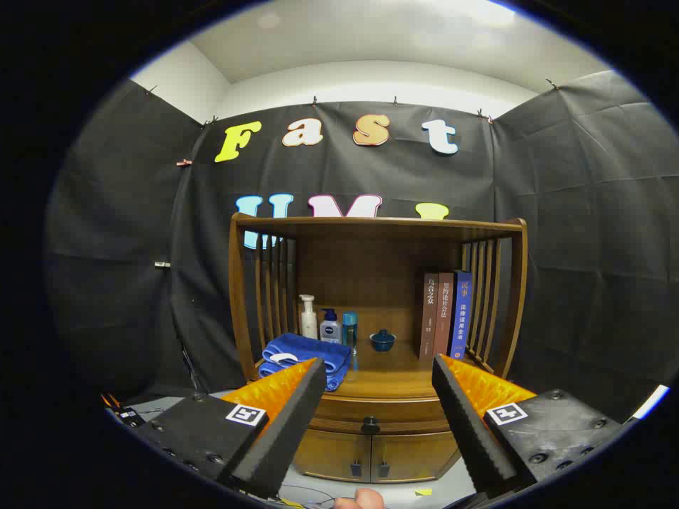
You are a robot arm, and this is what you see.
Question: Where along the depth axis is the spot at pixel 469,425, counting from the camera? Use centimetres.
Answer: 5.4 centimetres

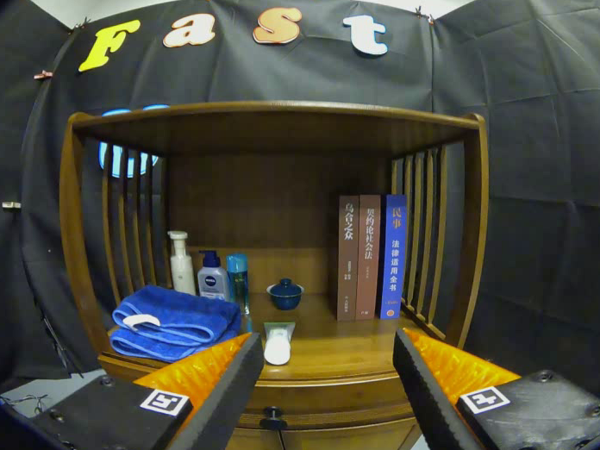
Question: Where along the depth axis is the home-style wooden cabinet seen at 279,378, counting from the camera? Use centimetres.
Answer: 31.4 centimetres

